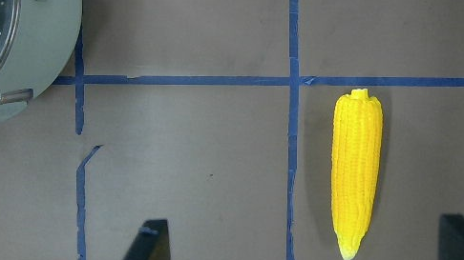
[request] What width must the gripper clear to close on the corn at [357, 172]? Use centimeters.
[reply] around 5.0 centimeters
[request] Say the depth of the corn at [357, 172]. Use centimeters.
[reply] around 45.9 centimeters
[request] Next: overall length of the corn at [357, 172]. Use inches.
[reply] around 7.4 inches
